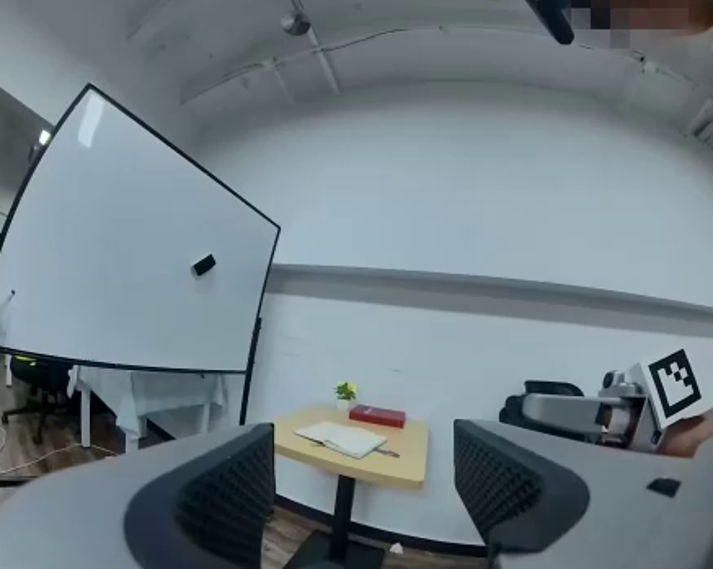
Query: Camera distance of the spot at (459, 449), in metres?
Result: Approximately 0.078 m.
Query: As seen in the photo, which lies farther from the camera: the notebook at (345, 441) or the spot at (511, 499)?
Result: Farther: the notebook at (345, 441)
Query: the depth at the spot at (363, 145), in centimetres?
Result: Looks like 157.1 cm.
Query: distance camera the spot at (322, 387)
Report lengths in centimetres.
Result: Depth: 131.9 cm.
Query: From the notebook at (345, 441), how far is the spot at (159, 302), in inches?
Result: Straight line: 35.4 in.
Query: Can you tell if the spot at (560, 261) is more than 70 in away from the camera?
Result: no
